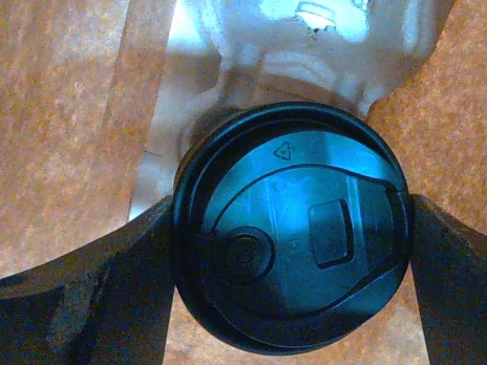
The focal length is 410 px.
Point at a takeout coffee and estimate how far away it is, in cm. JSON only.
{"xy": [291, 228], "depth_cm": 12.8}
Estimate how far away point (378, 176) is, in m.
0.139
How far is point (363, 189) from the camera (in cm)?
13.6
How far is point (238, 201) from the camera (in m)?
0.126
